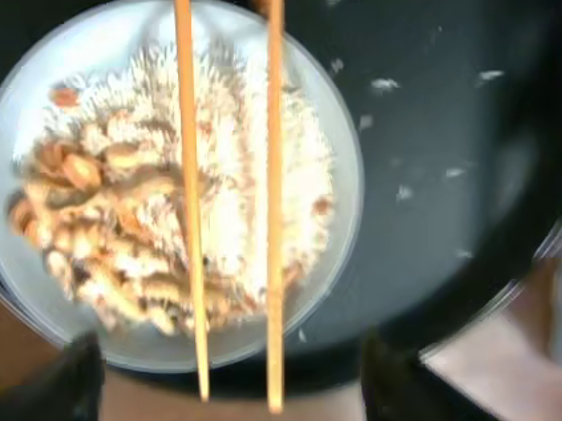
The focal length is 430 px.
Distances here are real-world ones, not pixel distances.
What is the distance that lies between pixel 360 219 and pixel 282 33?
114 millimetres

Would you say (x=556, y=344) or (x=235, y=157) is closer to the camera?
(x=235, y=157)

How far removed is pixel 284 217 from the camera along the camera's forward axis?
0.237 metres

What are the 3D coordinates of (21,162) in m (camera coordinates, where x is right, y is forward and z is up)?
(-0.128, 0.199, 0.024)

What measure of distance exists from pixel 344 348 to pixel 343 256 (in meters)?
0.069

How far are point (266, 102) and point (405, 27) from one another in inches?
3.36

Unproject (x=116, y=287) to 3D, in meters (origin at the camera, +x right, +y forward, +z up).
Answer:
(-0.087, 0.222, -0.041)

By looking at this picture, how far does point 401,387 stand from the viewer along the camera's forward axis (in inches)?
2.94

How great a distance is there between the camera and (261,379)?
10.23 inches

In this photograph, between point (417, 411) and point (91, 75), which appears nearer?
point (417, 411)

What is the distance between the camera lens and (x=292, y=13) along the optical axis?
0.218m

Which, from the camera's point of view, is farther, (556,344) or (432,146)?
(556,344)

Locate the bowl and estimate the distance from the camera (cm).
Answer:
[342,146], 23.0 cm

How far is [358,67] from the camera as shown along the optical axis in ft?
0.763

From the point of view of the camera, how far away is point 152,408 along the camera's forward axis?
0.865 feet

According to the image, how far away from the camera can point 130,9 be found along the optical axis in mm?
186

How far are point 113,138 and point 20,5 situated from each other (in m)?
0.076

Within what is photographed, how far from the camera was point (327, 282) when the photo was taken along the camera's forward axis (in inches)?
9.66
